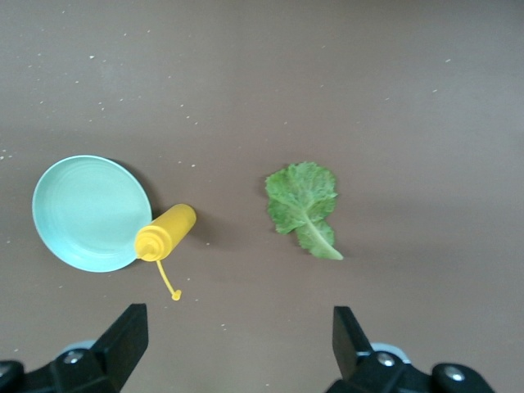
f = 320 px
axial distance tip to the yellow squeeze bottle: 0.22 metres
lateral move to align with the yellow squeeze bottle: Left 0.12 metres
